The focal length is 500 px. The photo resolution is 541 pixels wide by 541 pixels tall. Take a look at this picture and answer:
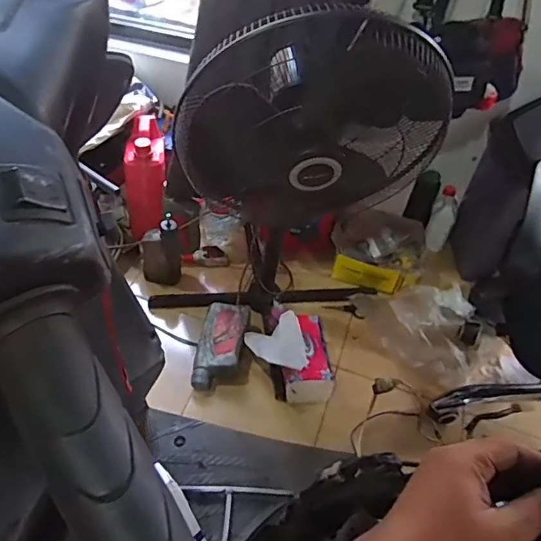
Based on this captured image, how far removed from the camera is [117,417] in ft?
0.547

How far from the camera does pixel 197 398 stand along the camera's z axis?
1176 mm

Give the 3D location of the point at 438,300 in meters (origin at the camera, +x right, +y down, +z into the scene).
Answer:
(0.468, 0.085, 1.499)

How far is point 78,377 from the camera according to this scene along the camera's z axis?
0.166 meters

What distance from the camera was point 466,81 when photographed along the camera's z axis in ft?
3.519

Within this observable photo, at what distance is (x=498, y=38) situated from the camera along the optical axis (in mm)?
1107

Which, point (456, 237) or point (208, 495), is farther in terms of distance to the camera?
point (456, 237)

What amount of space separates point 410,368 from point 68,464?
4.072 ft

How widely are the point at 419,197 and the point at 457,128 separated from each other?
216 mm

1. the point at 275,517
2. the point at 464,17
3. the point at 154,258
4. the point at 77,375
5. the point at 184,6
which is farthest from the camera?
the point at 184,6

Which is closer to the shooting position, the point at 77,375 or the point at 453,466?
the point at 77,375

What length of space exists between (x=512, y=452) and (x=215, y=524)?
516 millimetres

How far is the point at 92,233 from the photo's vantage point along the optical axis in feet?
0.595

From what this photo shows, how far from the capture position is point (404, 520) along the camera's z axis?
1.178 ft

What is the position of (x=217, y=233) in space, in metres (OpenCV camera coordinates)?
(-0.169, -0.114, 1.537)

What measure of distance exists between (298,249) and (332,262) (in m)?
0.113

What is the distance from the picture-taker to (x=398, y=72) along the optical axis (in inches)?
42.32

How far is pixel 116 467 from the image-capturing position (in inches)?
6.24

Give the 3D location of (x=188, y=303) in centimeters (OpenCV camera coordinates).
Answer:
(-22.4, 9.1, 134.0)

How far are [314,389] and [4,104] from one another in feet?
3.431

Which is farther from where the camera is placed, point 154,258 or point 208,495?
point 154,258

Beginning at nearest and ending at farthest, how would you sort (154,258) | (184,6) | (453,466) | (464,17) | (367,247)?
(453,466) → (464,17) → (154,258) → (367,247) → (184,6)

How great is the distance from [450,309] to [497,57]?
65.4 cm
